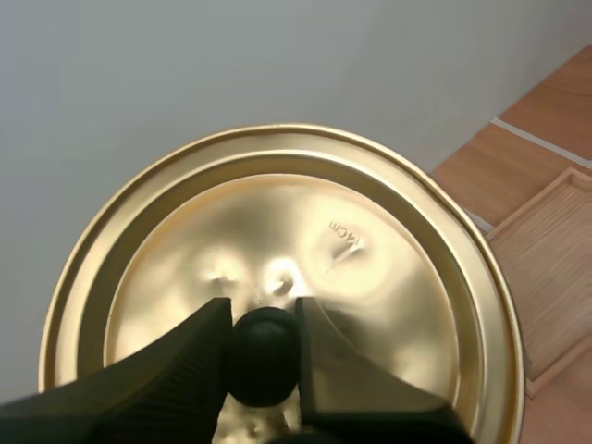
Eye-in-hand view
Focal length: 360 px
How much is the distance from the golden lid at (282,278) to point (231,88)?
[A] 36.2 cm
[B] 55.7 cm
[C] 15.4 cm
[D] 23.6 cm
D
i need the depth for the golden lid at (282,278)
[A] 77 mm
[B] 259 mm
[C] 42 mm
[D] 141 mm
D
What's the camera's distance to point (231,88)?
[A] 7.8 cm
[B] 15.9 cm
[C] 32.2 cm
C
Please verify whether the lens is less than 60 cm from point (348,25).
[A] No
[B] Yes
B
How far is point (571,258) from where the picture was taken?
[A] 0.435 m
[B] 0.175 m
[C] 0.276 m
A
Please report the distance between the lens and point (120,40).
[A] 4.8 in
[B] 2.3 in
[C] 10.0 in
C
